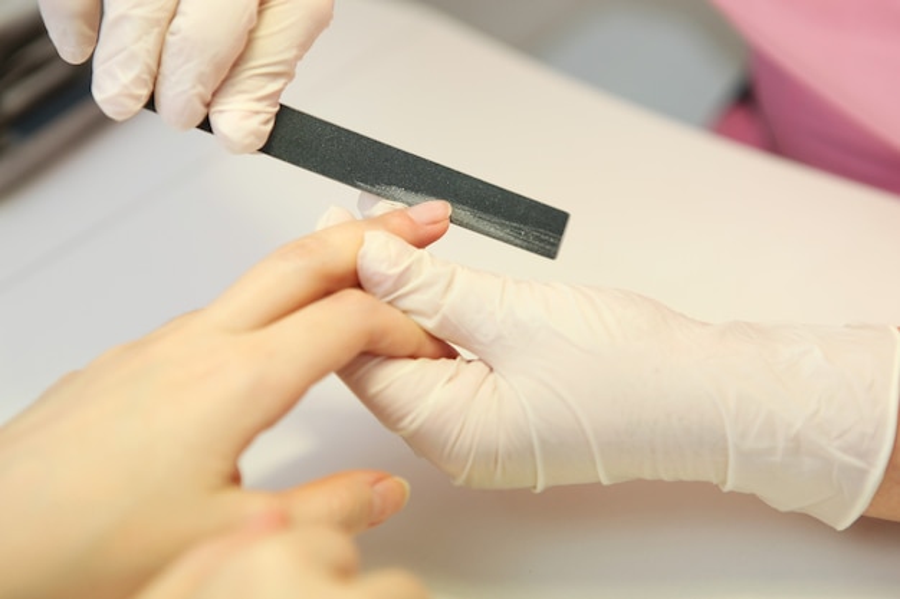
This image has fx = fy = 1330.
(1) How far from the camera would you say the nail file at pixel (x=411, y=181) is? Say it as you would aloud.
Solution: three hundred ninety-eight millimetres
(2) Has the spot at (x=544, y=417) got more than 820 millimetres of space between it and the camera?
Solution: no
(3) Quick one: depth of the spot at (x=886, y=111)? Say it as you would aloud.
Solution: four hundred eighty-five millimetres
